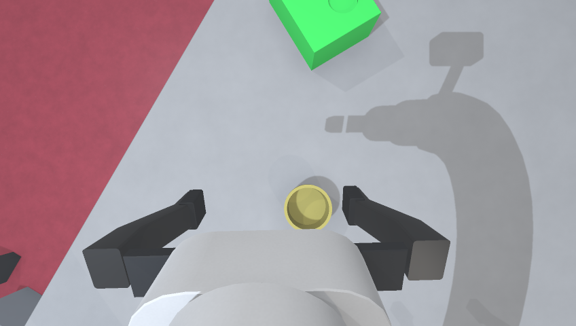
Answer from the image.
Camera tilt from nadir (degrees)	2
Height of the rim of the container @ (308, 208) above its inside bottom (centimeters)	3.1
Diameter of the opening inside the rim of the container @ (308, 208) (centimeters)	6.3
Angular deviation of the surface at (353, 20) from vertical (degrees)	90
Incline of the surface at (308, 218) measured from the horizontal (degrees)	0
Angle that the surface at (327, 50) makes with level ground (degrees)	90
